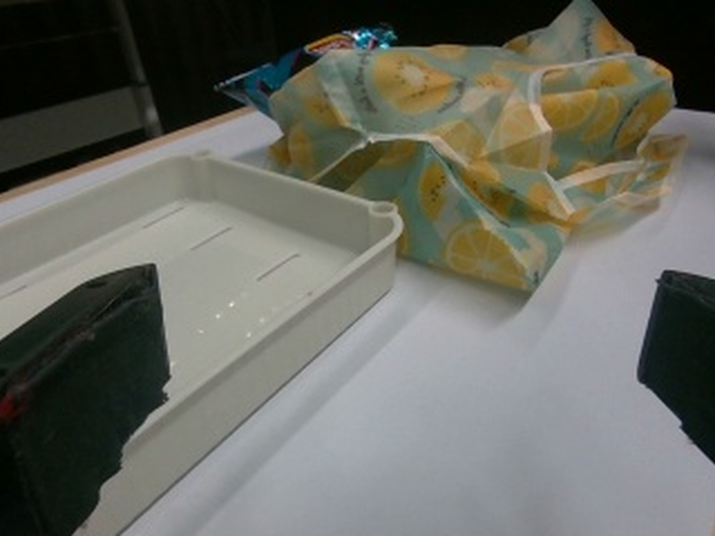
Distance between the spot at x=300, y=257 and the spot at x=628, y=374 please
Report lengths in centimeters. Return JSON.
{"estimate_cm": 18.6}
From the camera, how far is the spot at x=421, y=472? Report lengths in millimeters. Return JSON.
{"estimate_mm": 182}
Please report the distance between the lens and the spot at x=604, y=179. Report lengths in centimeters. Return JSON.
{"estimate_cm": 30.7}
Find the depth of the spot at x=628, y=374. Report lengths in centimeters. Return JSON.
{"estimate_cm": 21.6}
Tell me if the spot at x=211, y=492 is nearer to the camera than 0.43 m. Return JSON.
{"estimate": true}
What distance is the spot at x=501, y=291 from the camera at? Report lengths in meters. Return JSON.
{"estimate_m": 0.269}
